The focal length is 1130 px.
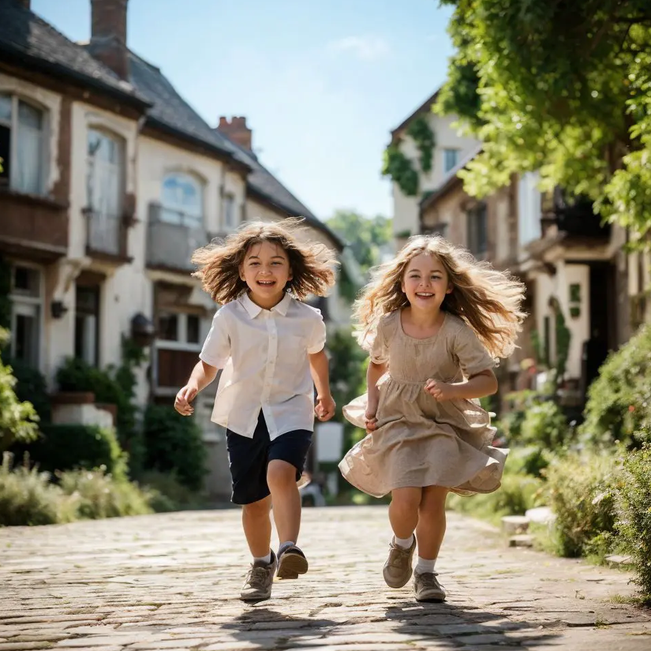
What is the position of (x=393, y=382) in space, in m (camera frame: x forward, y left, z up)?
(5.84, -0.35, -0.30)

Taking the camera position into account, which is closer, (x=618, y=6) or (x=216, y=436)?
(x=618, y=6)

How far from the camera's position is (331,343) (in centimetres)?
4075

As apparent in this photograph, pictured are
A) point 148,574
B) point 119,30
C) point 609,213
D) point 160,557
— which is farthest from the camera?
point 119,30

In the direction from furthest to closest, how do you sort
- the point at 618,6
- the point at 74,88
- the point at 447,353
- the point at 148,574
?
the point at 74,88 > the point at 618,6 > the point at 148,574 > the point at 447,353

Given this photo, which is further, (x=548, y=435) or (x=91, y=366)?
(x=91, y=366)

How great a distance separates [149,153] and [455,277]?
20.6 meters

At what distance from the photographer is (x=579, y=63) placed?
473 inches

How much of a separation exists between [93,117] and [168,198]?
4.75 m

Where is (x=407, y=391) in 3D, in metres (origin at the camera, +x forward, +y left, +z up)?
(5.77, -0.42, -0.34)

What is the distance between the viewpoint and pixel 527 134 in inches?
548

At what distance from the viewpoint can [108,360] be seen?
23565mm

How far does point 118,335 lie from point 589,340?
977 centimetres

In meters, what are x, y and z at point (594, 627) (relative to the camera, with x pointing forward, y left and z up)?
(4.66, -1.11, -1.25)

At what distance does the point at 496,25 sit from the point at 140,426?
15.3 m

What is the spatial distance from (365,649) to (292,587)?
88.3 inches

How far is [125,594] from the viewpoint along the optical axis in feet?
19.9

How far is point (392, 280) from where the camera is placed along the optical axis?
6137 mm

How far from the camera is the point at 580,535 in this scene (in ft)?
26.6

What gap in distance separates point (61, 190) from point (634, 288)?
34.5ft

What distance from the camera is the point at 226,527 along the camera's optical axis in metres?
12.6

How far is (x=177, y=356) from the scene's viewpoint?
26607 millimetres
